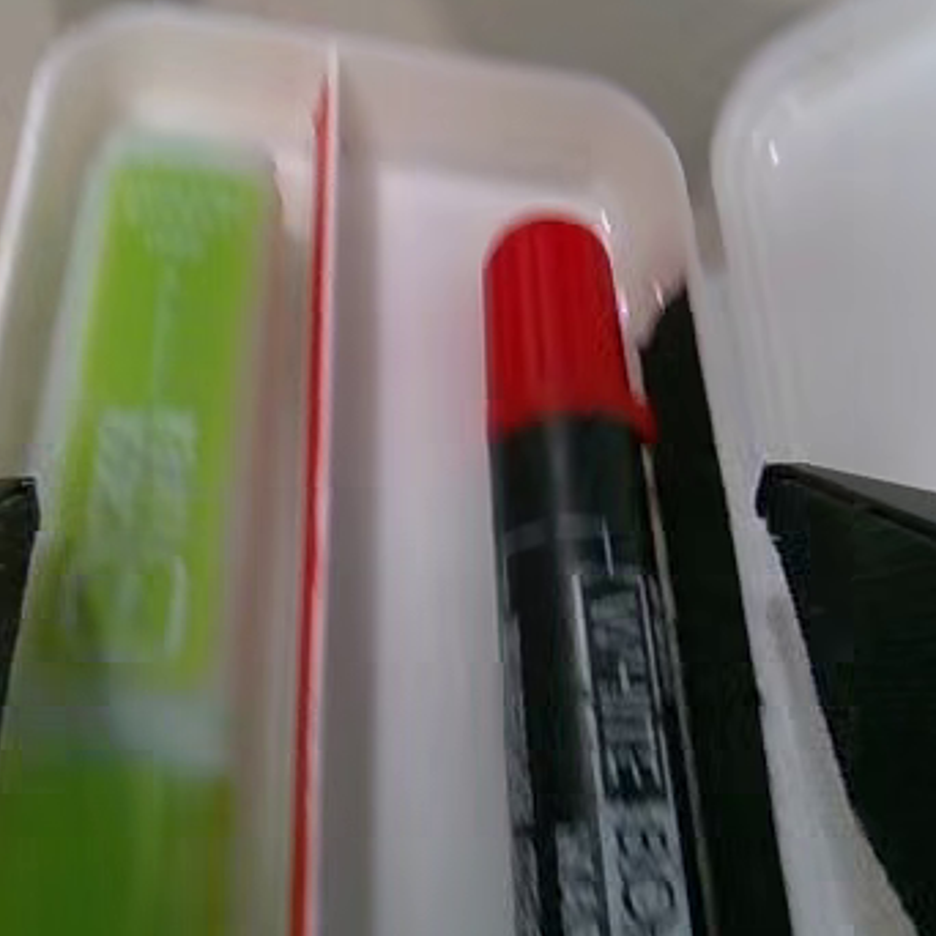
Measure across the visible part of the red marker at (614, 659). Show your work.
True size ≈ 1.7 cm
Edge pixels: (508, 666), (674, 656)
Size in the image = √((674 − 508)² + (666 − 656)²) = 166 px
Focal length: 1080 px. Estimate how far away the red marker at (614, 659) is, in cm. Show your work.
Depth = focal length × true size ÷ size in the image = 1080 × 1.7 ÷ 166 = 11.1 cm
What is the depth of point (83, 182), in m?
0.140
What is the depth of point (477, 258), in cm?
14.9
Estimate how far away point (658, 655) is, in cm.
10.9
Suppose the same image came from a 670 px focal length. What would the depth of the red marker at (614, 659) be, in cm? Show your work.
Depth = focal length × true size ÷ size in the image = 670 × 1.7 ÷ 166 = 6.9 cm
